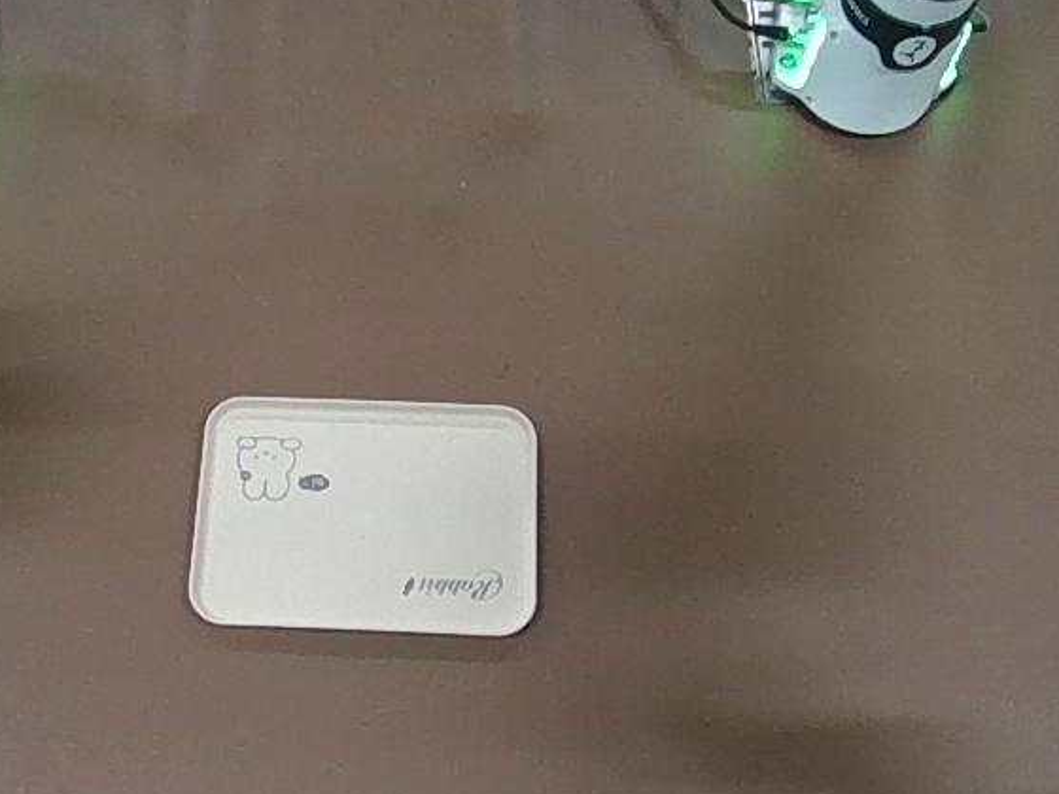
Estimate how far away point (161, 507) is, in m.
1.14
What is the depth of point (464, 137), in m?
1.27
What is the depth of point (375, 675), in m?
1.08
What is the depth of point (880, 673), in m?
1.07
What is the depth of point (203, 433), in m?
1.16
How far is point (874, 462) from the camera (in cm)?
114.0
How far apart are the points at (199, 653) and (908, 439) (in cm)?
67.4
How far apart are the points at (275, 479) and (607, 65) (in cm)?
57.9
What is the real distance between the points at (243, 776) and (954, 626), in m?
0.63
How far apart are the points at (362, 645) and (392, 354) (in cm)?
28.7
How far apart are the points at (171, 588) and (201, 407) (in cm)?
18.2
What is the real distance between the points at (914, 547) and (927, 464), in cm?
8.5
